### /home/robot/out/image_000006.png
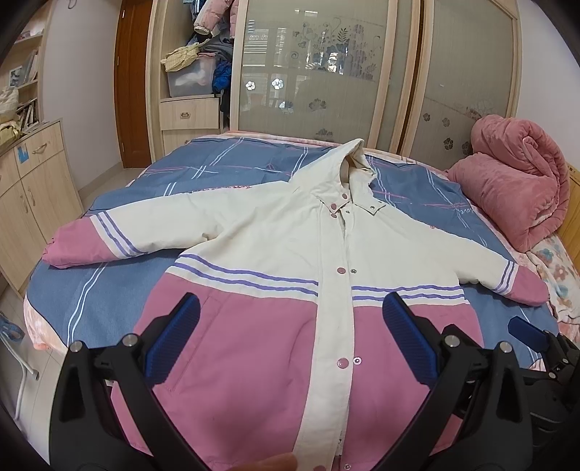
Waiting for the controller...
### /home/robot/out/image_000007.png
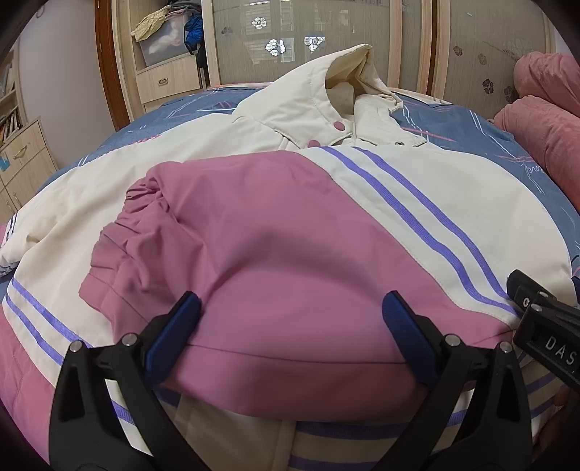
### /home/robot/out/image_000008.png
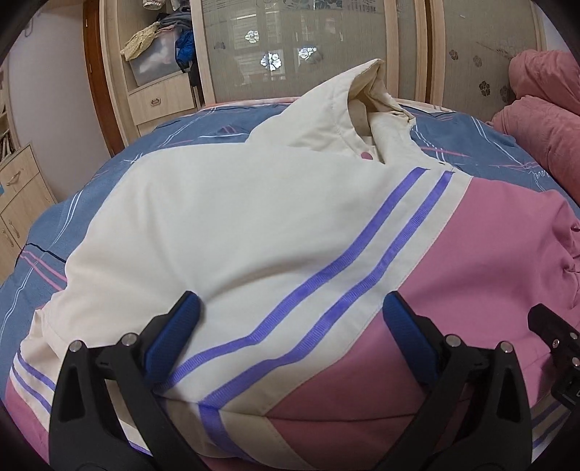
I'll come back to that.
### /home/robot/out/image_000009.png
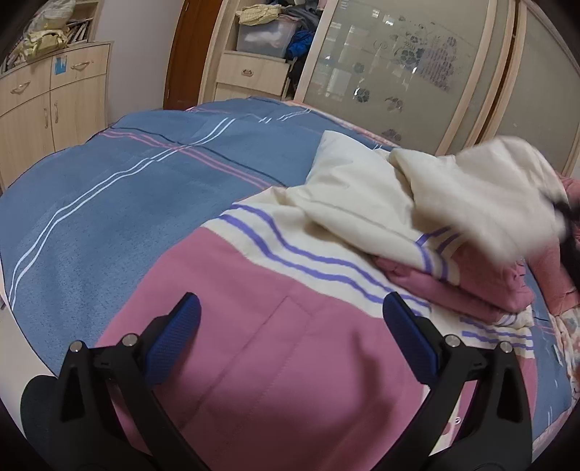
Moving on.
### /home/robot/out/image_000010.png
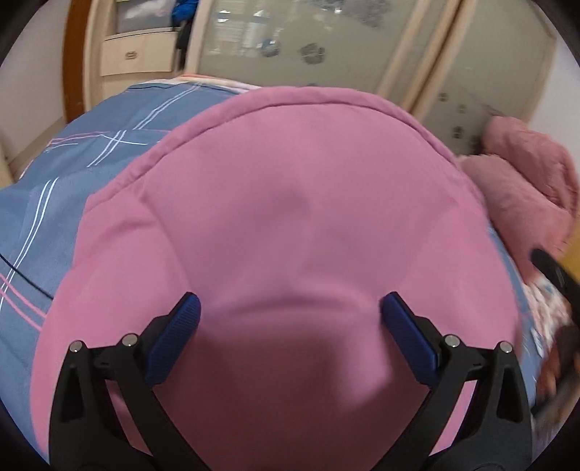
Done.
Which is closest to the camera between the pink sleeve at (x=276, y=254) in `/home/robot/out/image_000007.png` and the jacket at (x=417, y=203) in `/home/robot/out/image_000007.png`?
pink sleeve

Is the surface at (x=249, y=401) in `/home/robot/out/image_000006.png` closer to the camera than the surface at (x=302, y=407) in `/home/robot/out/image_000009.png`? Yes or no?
No.

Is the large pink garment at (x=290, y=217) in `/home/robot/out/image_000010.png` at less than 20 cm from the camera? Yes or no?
Yes.

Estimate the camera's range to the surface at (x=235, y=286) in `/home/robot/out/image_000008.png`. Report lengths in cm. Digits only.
11.4

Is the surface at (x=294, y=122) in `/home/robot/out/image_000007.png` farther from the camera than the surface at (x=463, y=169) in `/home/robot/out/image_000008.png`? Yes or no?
No.

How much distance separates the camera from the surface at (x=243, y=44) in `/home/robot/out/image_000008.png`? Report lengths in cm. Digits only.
65.4

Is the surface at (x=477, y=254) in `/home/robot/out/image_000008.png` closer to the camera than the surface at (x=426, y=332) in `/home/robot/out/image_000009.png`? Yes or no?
No.

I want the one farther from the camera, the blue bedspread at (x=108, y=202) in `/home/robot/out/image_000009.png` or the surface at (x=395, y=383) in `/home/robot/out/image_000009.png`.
blue bedspread at (x=108, y=202) in `/home/robot/out/image_000009.png`

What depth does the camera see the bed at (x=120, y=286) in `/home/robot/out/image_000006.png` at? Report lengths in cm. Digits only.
27.4

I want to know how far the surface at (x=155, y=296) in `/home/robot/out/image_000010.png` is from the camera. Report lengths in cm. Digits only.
10.1

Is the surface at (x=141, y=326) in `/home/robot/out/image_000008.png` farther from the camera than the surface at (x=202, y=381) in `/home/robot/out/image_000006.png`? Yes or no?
No.

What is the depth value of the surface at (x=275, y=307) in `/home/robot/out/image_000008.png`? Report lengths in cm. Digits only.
10.2

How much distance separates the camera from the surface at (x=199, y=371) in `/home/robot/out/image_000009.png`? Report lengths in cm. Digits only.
9.3

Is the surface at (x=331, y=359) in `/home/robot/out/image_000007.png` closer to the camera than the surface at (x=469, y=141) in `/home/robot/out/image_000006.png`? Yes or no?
Yes.

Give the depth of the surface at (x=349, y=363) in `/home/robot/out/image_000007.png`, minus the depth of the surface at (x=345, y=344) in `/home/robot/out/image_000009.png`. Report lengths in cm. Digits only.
-4.9

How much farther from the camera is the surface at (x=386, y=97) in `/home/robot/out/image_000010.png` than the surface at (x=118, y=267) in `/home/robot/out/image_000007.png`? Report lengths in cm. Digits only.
70.1

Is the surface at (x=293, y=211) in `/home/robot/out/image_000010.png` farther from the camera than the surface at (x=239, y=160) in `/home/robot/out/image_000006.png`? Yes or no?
No.

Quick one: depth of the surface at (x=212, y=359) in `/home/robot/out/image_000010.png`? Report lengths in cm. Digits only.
9.1

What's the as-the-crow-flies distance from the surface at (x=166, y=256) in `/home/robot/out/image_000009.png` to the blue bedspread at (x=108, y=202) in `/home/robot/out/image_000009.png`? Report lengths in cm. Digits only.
11.3

